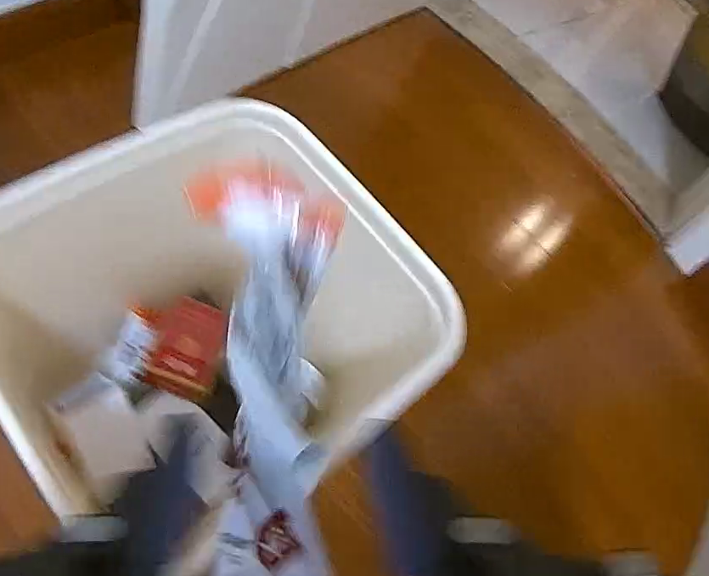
- the open cream bin at column 6, row 251 distance to camera: 24.9 centimeters.
- closer one (point column 238, row 45, the polished wooden floor at column 575, row 319): Point column 238, row 45.
- depth at point column 661, row 44: 203.0 centimeters.
- point column 137, row 319 camera distance: 42.6 centimeters.
- closest between point column 458, row 104 and point column 252, row 28: Point column 252, row 28.
